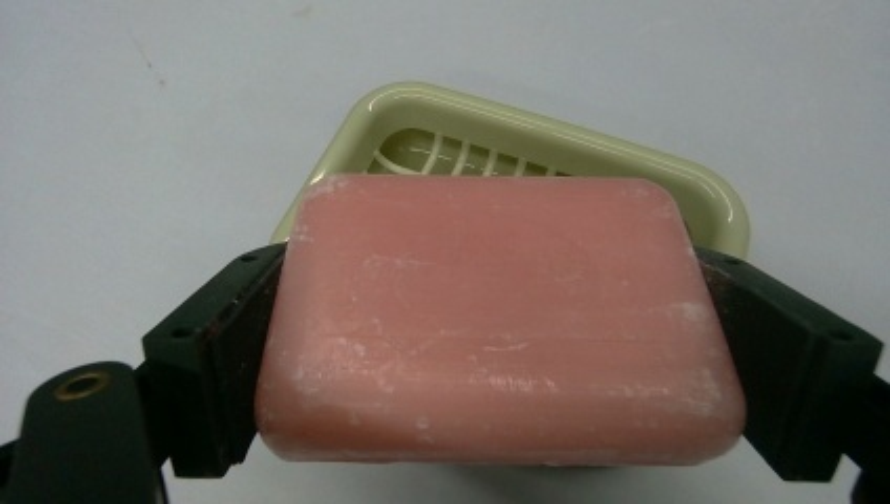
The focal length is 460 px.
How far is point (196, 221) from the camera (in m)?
0.171
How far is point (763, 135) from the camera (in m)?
0.170
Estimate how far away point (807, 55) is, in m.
0.183
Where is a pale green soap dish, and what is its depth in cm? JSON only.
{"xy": [418, 131], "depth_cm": 15.5}
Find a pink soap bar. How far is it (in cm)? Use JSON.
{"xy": [496, 334], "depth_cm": 7.0}
